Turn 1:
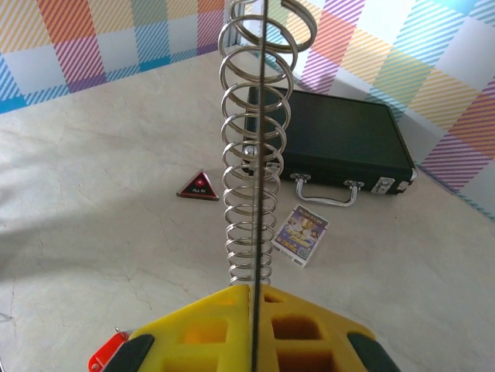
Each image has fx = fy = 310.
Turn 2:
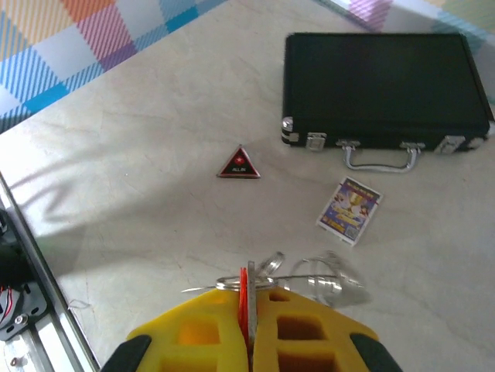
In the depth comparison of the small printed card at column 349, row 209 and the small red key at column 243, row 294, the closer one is the small red key.
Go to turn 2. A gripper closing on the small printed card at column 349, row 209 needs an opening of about 58 mm.
